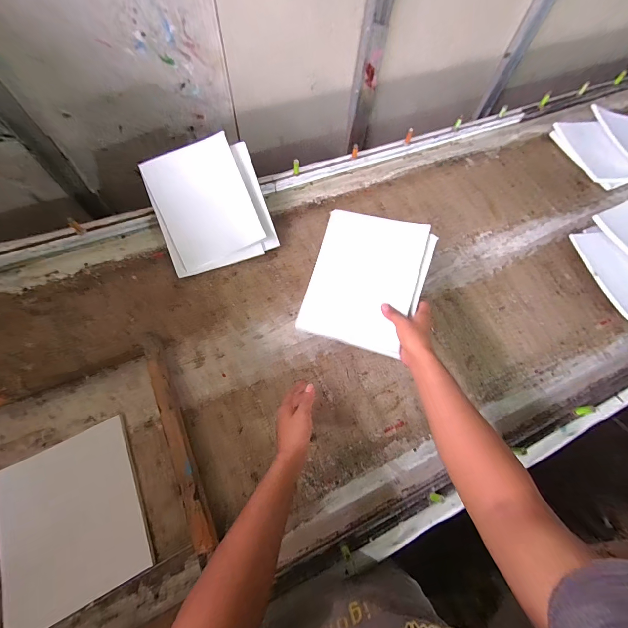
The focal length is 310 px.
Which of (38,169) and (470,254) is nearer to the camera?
(470,254)

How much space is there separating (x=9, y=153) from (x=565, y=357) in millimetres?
1540

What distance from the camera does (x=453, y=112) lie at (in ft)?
4.528

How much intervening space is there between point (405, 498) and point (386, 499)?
0.037 m

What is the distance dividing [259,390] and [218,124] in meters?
0.896

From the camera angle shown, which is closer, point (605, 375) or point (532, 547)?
point (532, 547)

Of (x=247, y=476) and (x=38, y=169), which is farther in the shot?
(x=38, y=169)

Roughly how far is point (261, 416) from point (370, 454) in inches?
9.34

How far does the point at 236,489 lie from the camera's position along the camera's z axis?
59.5 cm

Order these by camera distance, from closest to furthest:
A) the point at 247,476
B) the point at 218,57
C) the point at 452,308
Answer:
the point at 247,476 < the point at 452,308 < the point at 218,57

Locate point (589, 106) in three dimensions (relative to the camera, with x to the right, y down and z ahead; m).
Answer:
(0.878, -0.661, 0.971)

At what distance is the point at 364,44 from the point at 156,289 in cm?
97.2

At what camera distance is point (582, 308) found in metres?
0.753

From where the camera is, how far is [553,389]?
2.252 feet

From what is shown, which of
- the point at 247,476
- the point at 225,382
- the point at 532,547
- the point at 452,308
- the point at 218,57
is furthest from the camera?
the point at 218,57

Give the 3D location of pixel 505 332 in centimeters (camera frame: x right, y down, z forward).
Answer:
(46.5, 4.6, 74.1)

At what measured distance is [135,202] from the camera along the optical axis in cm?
110.0

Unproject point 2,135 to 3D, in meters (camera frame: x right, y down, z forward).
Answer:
(-0.819, -0.470, 0.828)

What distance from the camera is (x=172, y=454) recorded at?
56.8 cm

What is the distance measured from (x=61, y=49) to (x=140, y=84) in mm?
171

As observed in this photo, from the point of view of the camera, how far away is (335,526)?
578 mm

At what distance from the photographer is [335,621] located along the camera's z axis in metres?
0.367

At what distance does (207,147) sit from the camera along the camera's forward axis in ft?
2.389
